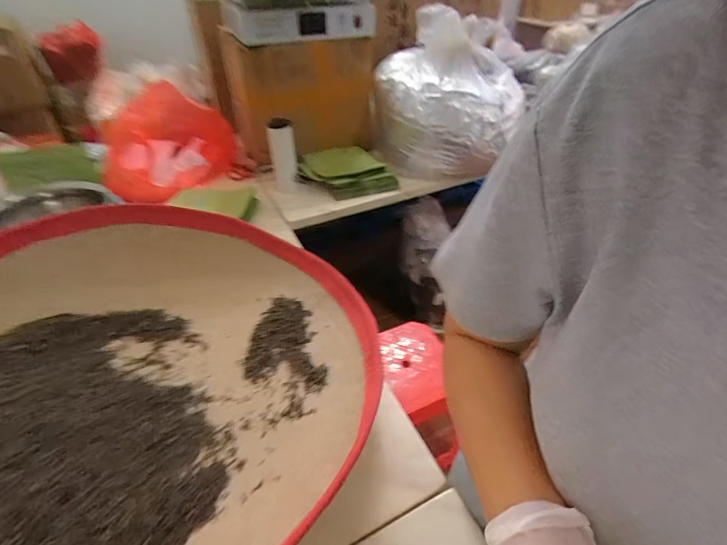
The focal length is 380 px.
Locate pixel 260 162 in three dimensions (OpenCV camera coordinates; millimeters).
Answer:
(-348, -371, 1268)

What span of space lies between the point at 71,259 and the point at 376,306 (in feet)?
3.50

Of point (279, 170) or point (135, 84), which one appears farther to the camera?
point (135, 84)

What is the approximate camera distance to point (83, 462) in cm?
53.1

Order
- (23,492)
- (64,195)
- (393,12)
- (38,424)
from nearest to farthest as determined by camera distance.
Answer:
1. (23,492)
2. (38,424)
3. (64,195)
4. (393,12)

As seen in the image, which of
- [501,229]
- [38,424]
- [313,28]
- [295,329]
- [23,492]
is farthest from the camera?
[313,28]

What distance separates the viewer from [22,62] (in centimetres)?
198.7

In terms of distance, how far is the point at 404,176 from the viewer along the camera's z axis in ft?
4.08

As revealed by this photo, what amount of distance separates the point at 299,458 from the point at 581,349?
480 mm

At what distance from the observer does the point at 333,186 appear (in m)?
1.18

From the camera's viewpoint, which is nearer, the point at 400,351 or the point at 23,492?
the point at 23,492

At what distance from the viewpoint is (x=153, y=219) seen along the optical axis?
824mm

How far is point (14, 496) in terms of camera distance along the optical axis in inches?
18.30

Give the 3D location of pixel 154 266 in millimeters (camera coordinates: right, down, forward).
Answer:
(-465, -13, 838)

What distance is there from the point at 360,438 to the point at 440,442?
929 millimetres

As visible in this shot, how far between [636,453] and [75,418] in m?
0.71

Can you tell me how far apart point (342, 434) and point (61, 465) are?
0.38 m

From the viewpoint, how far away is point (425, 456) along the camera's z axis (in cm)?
58.9

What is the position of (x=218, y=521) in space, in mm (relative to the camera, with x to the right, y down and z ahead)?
(-196, 338, 509)

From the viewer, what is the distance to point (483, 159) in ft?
4.11

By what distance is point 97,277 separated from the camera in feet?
2.60

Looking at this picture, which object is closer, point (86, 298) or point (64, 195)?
point (86, 298)

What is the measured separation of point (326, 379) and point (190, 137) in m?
1.21
